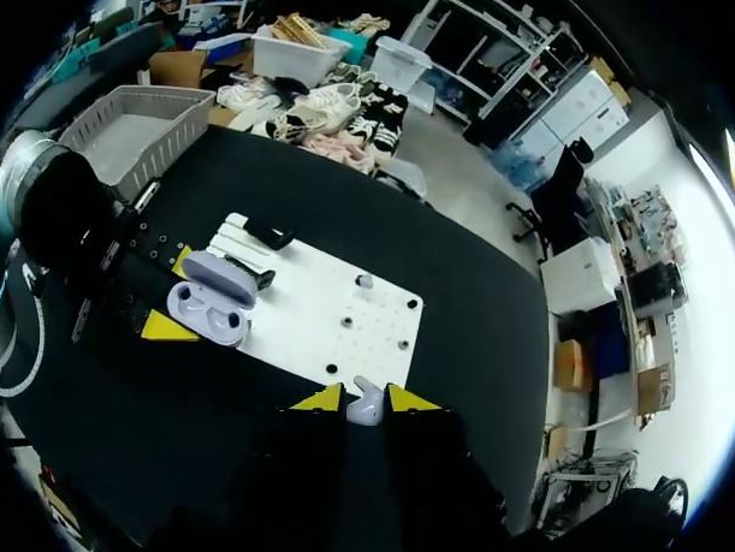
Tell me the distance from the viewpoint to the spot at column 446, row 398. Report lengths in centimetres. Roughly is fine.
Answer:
32 cm
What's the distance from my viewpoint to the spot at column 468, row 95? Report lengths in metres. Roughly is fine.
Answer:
2.22 m
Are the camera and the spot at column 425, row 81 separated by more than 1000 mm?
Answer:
yes
